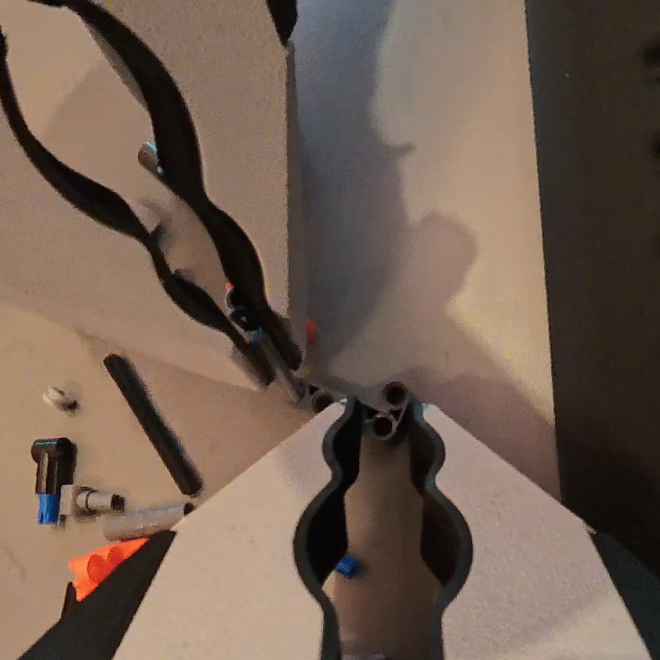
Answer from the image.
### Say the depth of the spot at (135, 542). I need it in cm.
16.2cm

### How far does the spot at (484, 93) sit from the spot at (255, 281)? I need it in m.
0.091m

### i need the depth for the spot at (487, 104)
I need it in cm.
17.8cm

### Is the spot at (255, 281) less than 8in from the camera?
yep

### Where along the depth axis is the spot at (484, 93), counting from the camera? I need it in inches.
7.1in

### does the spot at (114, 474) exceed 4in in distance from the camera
yep

